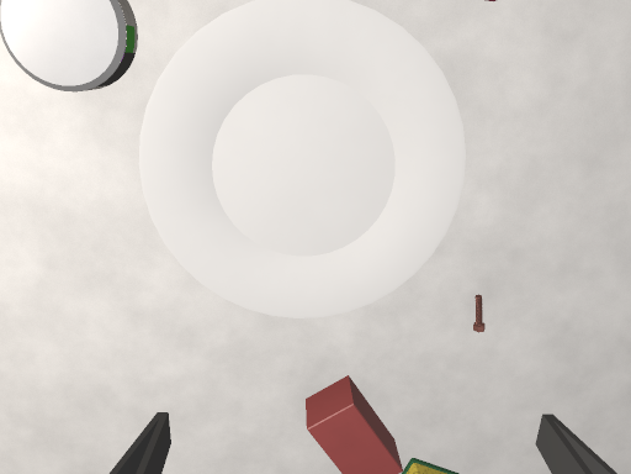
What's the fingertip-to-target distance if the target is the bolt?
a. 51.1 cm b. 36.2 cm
b. 36.2 cm
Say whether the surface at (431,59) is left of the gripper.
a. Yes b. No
b. No
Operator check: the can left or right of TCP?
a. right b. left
b. left
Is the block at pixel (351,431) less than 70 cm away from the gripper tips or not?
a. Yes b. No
a. Yes
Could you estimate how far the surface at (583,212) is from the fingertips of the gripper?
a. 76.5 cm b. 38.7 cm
b. 38.7 cm
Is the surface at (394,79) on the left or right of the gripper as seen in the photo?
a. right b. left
a. right
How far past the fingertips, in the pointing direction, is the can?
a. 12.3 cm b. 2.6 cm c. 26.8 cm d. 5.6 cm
c. 26.8 cm
